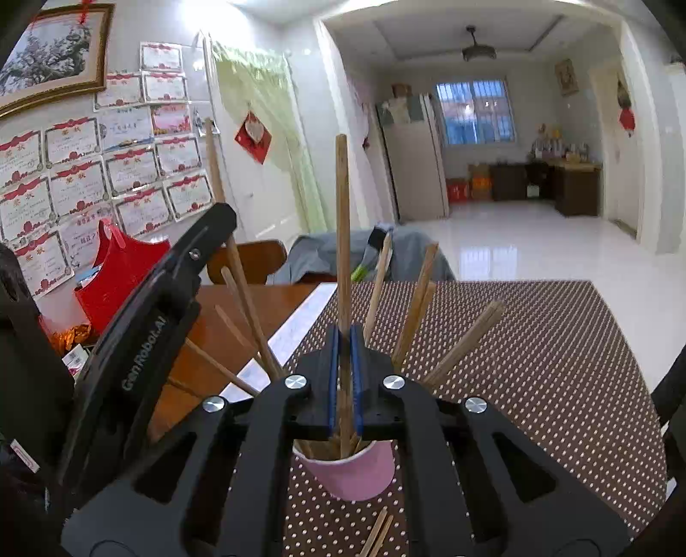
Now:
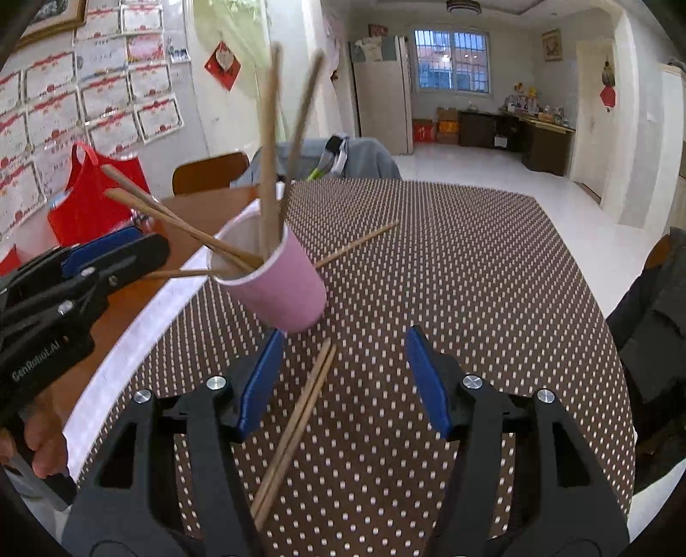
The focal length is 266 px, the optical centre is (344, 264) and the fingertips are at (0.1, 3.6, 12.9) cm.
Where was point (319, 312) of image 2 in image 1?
[382, 488]
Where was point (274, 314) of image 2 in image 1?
[337, 487]
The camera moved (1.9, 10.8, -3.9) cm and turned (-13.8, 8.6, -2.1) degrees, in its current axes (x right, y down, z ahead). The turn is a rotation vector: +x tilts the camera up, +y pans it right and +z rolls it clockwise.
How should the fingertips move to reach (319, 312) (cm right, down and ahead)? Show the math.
In image 1: (382, 488)
Lens distortion: too large to triangulate
Estimated depth ≈ 28.0 cm
Right of the camera ≈ -2.7 cm
Down from the camera ≈ 5.2 cm
Offset = (right, down, depth) − fingertips = (-2.7, 5.2, 28.0) − (0.1, 3.6, 12.9) = (-2.8, 1.6, 15.1) cm
Between the fingers? no
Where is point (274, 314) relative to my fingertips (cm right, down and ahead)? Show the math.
In image 1: (337, 487)
Lens distortion: too large to triangulate
Estimated depth ≈ 23.9 cm
Right of the camera ≈ -6.5 cm
Down from the camera ≈ 4.7 cm
Offset = (right, down, depth) − fingertips = (-6.5, 4.7, 23.9) − (0.1, 3.6, 12.9) = (-6.6, 1.1, 11.0) cm
Between the fingers? no
